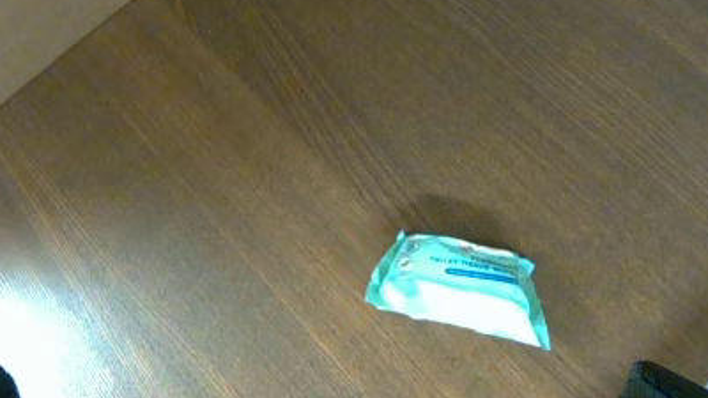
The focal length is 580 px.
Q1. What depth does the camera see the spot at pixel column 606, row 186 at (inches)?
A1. 17.8in

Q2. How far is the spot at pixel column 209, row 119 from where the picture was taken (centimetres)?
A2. 49.5cm

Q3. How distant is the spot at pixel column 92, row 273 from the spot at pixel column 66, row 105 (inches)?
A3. 6.3in

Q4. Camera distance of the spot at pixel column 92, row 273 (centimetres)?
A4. 46.4cm

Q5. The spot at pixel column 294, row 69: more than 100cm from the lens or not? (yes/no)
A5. No

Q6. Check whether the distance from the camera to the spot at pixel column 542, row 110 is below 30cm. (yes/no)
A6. No

